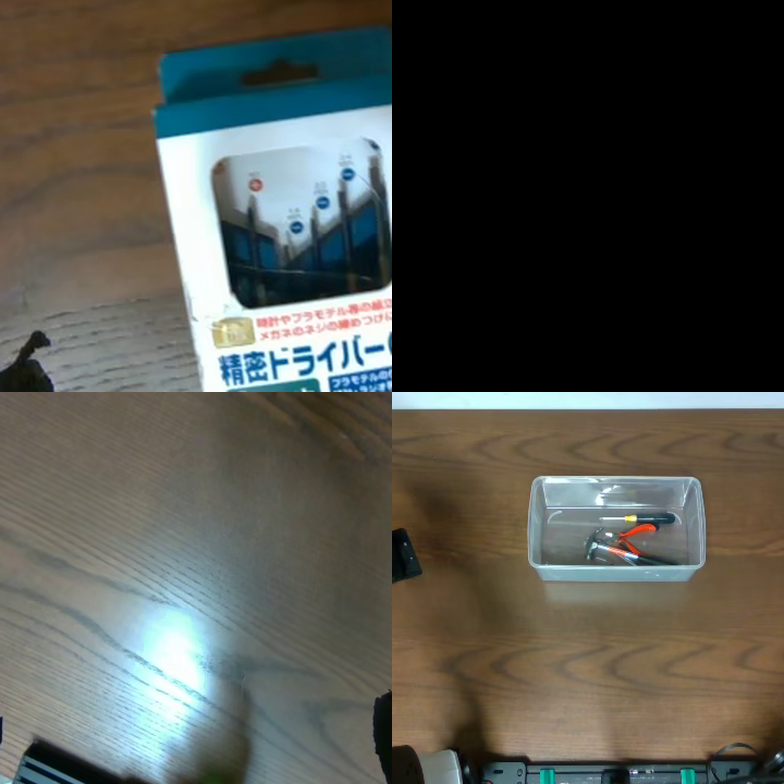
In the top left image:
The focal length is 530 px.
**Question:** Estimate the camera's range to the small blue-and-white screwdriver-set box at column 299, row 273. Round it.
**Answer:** The depth of the small blue-and-white screwdriver-set box at column 299, row 273 is 16 cm.

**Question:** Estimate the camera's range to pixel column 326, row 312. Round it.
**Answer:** The depth of pixel column 326, row 312 is 15 cm.

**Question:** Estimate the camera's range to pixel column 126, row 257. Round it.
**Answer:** The depth of pixel column 126, row 257 is 18 cm.

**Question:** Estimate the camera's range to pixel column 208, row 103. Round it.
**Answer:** The depth of pixel column 208, row 103 is 15 cm.

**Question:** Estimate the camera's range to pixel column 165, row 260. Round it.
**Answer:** The depth of pixel column 165, row 260 is 18 cm.

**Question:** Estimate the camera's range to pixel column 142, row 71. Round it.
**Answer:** The depth of pixel column 142, row 71 is 17 cm.

